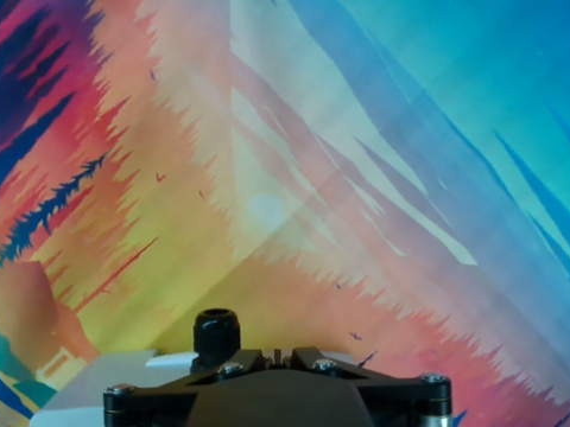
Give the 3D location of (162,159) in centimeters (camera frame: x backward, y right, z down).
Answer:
(-33.1, -7.6, -3.3)

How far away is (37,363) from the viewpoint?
346 mm

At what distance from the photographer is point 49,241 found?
0.336 m

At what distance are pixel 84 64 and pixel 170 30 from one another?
5.6 centimetres

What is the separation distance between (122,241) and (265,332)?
10.8cm

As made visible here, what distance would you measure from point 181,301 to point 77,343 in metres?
0.072

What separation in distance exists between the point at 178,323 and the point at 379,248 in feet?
0.449

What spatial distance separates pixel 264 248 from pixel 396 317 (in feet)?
0.313

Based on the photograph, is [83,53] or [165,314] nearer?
[83,53]

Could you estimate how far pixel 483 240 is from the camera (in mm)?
337

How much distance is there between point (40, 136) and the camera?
32.9cm

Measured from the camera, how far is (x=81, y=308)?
1.123 ft

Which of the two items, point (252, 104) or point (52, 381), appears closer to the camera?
point (252, 104)

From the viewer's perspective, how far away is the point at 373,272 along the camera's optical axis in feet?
1.116

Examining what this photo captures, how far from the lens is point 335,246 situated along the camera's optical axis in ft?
1.109

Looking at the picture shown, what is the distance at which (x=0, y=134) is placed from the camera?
32.9 cm

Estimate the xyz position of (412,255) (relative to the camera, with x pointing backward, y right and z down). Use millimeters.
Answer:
(-338, 81, 27)

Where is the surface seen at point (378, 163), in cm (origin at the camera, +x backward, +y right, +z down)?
(-33.2, 5.8, -3.1)

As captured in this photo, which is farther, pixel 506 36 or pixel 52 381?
pixel 52 381

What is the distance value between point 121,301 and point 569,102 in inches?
11.96

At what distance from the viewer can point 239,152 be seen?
13.00 inches
